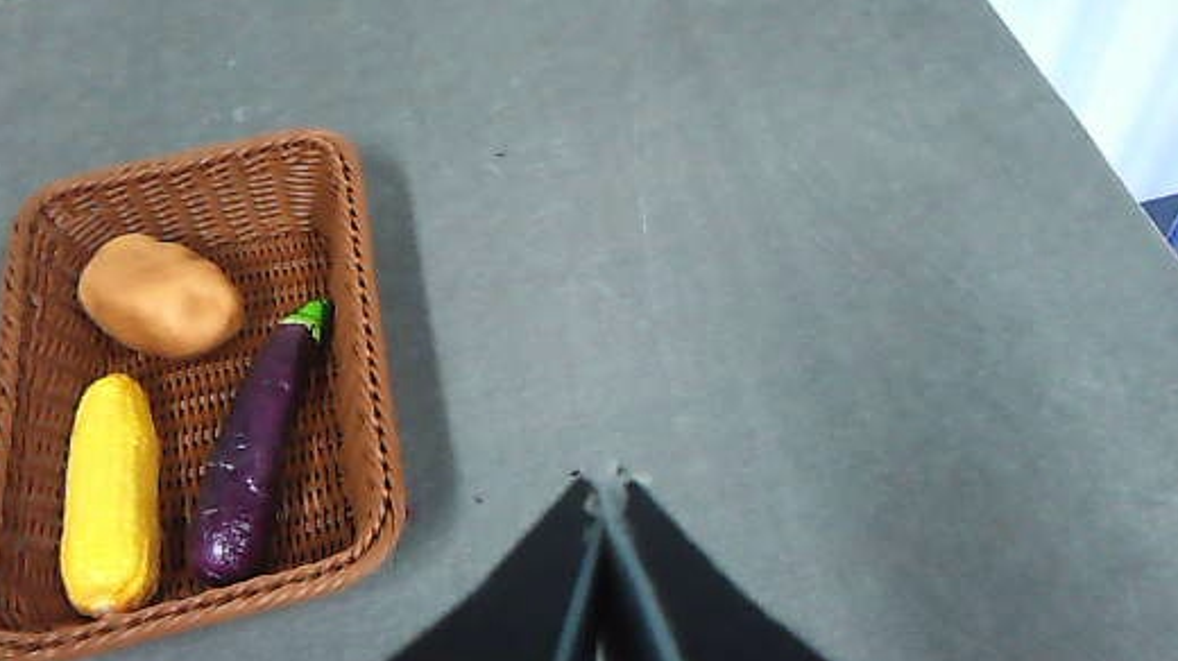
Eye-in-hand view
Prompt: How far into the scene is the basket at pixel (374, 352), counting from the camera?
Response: It's about 51.2 centimeters away.

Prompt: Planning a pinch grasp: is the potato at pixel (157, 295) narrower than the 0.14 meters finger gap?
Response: yes

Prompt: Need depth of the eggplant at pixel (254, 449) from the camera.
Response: Roughly 49.4 centimeters.

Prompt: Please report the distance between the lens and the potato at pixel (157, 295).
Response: The depth is 52.5 centimeters.

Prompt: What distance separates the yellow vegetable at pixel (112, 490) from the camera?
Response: The camera is 48.2 centimeters from the yellow vegetable at pixel (112, 490).

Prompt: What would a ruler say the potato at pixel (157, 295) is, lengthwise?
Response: close to 8.4 centimeters

